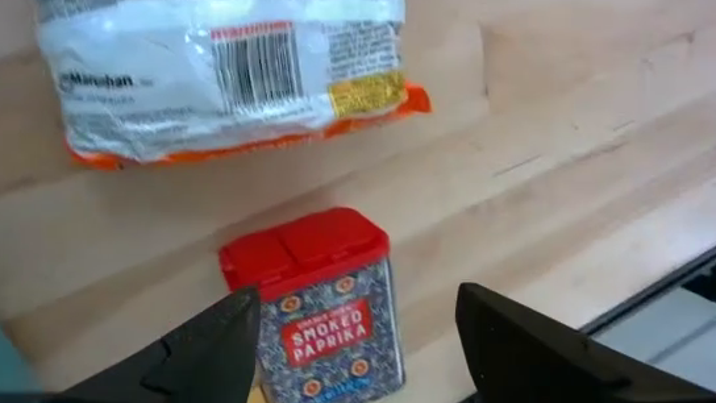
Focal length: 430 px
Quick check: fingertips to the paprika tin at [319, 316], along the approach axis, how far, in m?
0.05

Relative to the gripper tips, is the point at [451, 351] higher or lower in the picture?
lower

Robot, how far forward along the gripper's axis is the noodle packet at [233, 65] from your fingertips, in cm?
4

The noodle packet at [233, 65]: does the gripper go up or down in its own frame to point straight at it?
up

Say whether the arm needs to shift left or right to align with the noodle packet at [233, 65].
left

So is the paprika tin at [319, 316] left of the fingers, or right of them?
left

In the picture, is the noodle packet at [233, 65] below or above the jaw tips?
above

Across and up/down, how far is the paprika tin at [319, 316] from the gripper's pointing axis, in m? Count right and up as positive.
[-0.01, -0.04]

